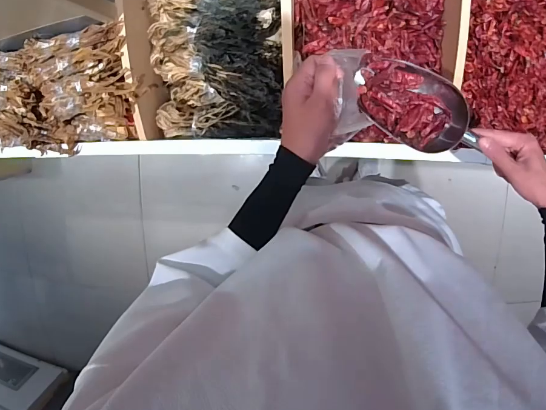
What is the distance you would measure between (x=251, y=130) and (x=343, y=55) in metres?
0.30

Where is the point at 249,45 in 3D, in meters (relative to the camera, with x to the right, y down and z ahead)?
(-0.043, -0.268, 0.591)

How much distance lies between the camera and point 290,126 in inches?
15.68

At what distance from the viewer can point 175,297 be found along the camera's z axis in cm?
36.1

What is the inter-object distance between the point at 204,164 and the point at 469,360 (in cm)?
158.6

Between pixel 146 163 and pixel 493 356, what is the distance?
61.43 inches

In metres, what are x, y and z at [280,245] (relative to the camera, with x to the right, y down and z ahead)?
(0.007, 0.043, 0.399)

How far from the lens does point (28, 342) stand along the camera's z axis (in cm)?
198.7

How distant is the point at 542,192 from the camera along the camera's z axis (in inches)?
13.75

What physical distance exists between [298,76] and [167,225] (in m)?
1.47

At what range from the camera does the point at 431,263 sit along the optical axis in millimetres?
382

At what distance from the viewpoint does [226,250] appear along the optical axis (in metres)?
0.41

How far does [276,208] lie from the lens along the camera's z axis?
16.58 inches

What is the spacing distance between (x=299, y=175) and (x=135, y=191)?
137.9 cm

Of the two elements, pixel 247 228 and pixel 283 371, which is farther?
pixel 247 228

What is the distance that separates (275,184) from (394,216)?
7.89 inches

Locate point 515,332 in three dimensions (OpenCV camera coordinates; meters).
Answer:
(0.229, 0.124, 0.288)

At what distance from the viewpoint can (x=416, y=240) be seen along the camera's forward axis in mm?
406

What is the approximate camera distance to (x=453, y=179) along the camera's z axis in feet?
4.76
